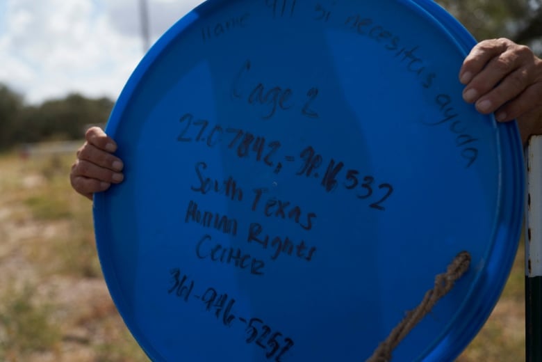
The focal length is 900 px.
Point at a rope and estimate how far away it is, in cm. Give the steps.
Location: (423, 307)
Endpoints: (374, 361), (469, 254)
Apparent span = √((469 − 374)² + (361 − 254)²) = 143 px
True span ≈ 19.5 cm
Depth = focal length × true span / apparent span = 900 × 19.5 / 143 = 122.7 cm
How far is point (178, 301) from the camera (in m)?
1.47
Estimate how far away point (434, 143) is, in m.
1.28
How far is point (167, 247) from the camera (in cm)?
149.4
